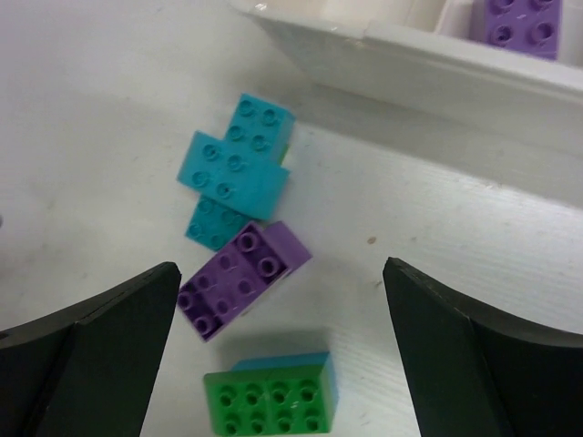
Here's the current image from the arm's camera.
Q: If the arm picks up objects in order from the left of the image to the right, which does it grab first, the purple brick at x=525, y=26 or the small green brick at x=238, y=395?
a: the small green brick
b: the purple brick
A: a
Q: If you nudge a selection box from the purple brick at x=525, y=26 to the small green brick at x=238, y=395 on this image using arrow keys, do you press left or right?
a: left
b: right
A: a
